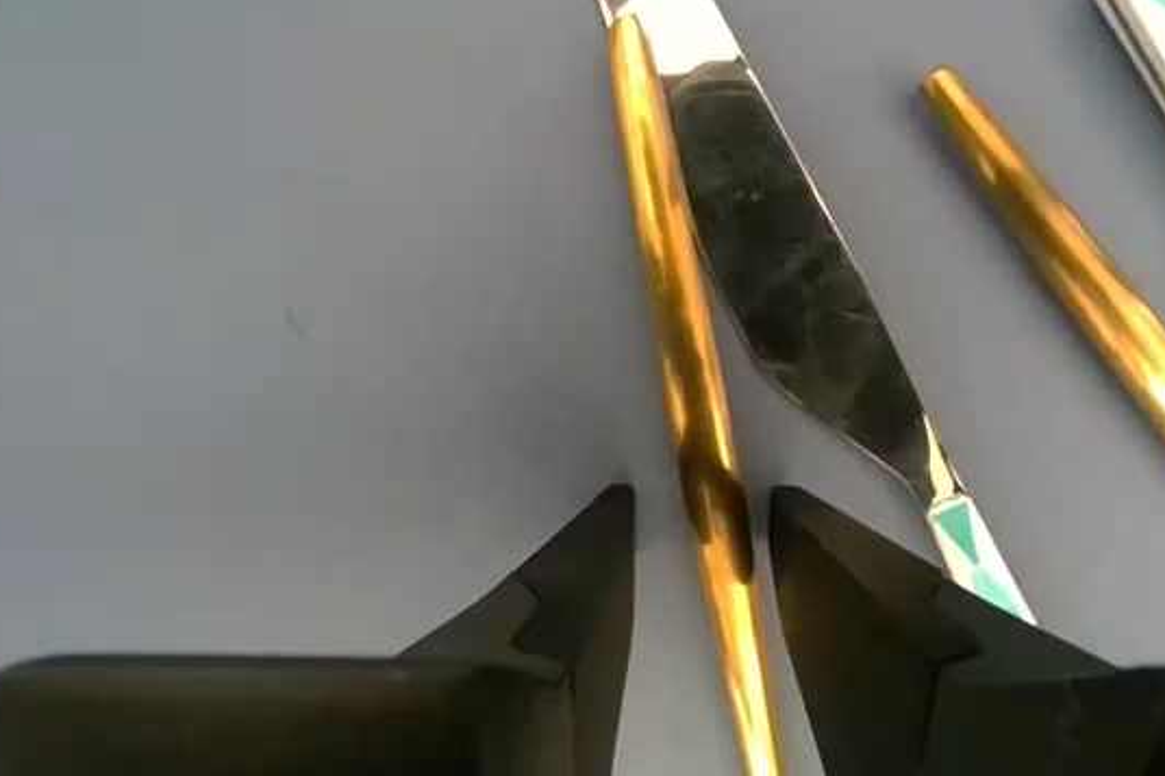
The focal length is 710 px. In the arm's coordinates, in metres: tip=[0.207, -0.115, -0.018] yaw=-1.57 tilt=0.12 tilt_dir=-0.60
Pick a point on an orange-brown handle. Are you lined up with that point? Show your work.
Orange-brown handle: pixel (672, 320)
Going straight down, the gripper lands at: (699, 514)
Offset right in the picture ≈ -0.005 m
Offset up in the picture ≈ 0.031 m
Picture right, in the arm's axes = (cos(yaw), sin(yaw)) = (cos(-1.57), sin(-1.57)) = (0.001, -1.000)
Picture up, in the arm's axes = (-sin(yaw), cos(yaw)) = (1.000, 0.001)
Move = offset right × picture right + offset up × picture up = -0.005 × (0.001, -1.000) + 0.031 × (1.000, 0.001) = (0.031, 0.005) m
Target = tip + move = (0.207, -0.115) + (0.031, 0.005) = (0.238, -0.110) m
Distance to move = √(0.031² + 0.005²) = 0.031 m
Lined up (within 0.02 m)? 0.031 ≥ 0.02, so no
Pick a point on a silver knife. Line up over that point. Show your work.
Silver knife: pixel (790, 277)
Going straight down, the gripper lands at: (699, 514)
Offset right in the picture ≈ 0.012 m
Offset up in the picture ≈ 0.037 m
Picture right, in the arm's axes = (cos(yaw), sin(yaw)) = (cos(-1.57), sin(-1.57)) = (0.001, -1.000)
Picture up, in the arm's axes = (-sin(yaw), cos(yaw)) = (1.000, 0.001)
Move = offset right × picture right + offset up × picture up = 0.012 × (0.001, -1.000) + 0.037 × (1.000, 0.001) = (0.037, -0.012) m
Target = tip + move = (0.207, -0.115) + (0.037, -0.012) = (0.244, -0.127) m
Distance to move = √(0.037² + (-0.012)²) = 0.039 m
Lined up before moving (within 0.02 m)? 0.039 ≥ 0.02, so no
